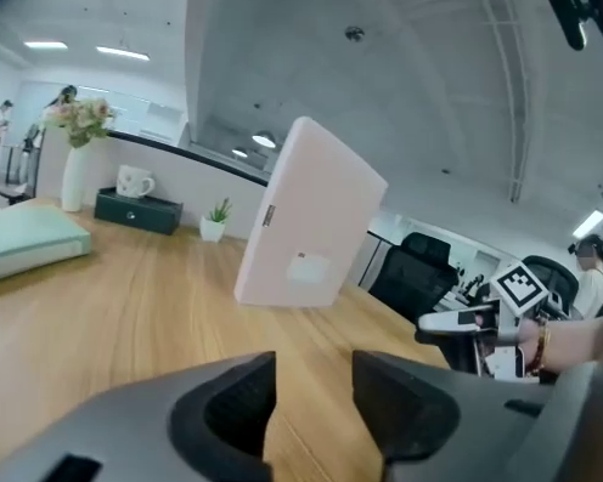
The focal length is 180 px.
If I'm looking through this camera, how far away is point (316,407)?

15.1 centimetres

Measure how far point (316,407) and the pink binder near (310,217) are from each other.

27.3 centimetres

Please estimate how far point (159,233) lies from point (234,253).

22.5 centimetres

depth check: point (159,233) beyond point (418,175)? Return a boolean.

false

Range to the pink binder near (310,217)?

31.4 centimetres

